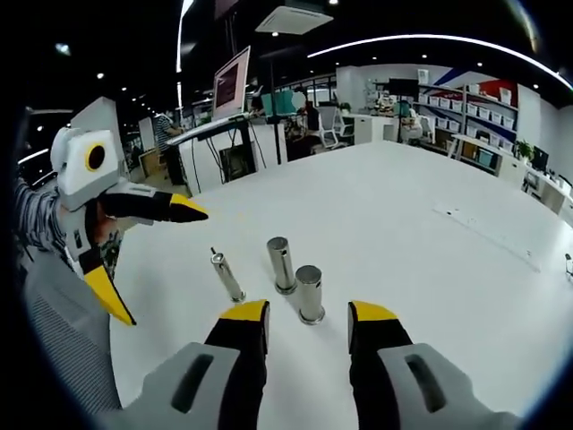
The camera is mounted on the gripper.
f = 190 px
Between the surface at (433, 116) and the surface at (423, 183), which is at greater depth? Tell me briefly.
That would be the surface at (433, 116).
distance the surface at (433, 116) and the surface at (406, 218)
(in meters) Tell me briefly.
They're about 5.185 meters apart.
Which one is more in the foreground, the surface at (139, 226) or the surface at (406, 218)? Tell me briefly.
The surface at (406, 218) is closest.
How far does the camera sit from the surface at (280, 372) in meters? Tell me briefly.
Depth: 0.121 meters.
